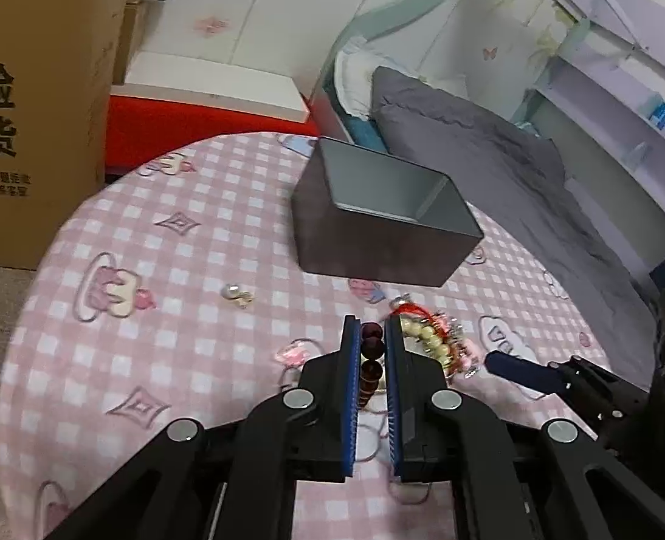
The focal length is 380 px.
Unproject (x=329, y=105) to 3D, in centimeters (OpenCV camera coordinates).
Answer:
(-1.9, -60.6, 130.7)

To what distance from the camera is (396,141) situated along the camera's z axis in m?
1.101

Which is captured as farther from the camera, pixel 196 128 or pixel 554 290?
pixel 196 128

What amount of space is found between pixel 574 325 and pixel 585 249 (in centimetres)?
88.3

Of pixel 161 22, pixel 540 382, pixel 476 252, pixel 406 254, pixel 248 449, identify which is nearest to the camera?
pixel 248 449

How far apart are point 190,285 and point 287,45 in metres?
1.334

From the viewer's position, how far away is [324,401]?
85mm

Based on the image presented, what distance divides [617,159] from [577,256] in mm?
693

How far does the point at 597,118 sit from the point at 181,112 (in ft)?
5.859

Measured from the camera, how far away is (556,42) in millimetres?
1438

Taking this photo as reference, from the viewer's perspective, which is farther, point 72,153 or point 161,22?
point 161,22

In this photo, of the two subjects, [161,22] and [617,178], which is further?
[617,178]

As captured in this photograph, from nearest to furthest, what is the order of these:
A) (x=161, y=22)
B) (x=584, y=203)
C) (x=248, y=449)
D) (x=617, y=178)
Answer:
(x=248, y=449)
(x=161, y=22)
(x=617, y=178)
(x=584, y=203)

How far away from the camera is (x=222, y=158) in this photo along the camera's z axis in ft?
1.110

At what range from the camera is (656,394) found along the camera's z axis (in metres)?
0.124

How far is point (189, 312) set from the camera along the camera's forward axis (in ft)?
0.741

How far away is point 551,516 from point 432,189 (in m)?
0.345

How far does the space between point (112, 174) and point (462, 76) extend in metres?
1.554

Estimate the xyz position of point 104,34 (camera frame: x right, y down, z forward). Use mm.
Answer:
(-496, -466, 564)

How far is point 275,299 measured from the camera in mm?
261

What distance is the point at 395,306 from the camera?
0.992 ft

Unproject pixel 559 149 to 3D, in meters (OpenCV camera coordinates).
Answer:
(1.175, -0.610, 1.628)

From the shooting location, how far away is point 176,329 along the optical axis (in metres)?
0.214
